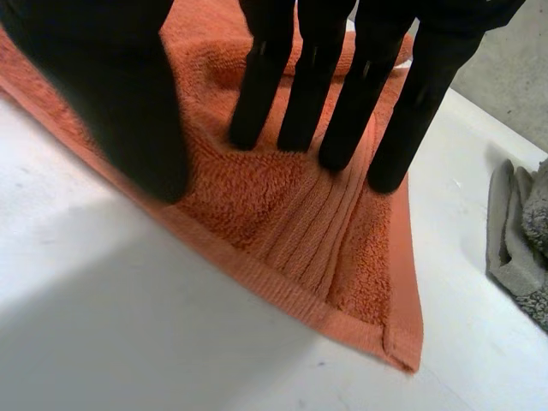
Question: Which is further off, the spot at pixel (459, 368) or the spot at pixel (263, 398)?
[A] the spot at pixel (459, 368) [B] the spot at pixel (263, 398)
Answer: A

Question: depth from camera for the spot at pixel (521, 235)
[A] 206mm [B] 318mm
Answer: A

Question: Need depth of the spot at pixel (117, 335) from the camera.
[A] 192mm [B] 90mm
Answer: B

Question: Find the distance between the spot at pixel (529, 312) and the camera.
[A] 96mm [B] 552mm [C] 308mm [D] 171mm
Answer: D

